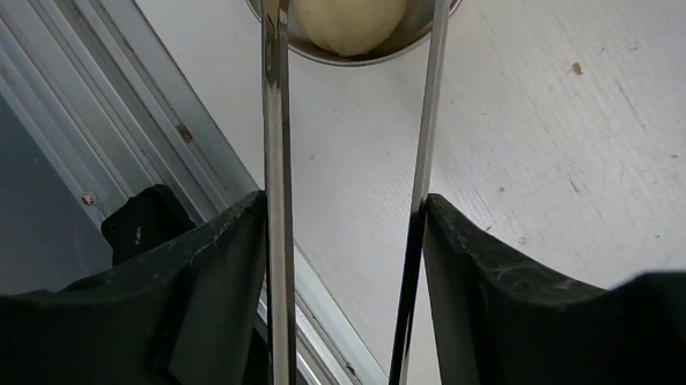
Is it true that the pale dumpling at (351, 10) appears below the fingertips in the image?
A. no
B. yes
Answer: A
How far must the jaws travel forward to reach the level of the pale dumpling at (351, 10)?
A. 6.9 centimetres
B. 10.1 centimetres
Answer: B
